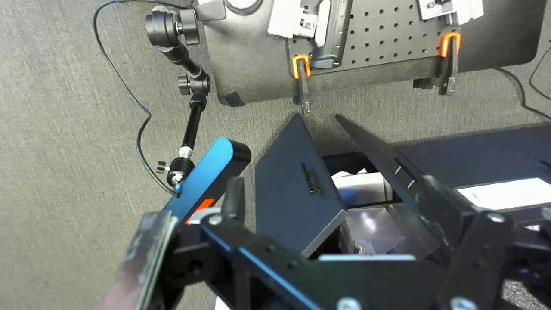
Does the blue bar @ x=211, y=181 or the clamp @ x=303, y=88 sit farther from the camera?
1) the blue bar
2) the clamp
2
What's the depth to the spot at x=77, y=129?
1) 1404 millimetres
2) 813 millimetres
1
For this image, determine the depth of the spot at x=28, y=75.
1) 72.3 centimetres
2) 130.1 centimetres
2
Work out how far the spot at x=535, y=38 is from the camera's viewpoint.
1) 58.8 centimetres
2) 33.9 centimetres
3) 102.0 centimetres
1
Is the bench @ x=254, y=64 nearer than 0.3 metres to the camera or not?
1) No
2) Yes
1
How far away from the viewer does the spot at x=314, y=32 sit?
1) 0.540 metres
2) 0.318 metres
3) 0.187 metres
1
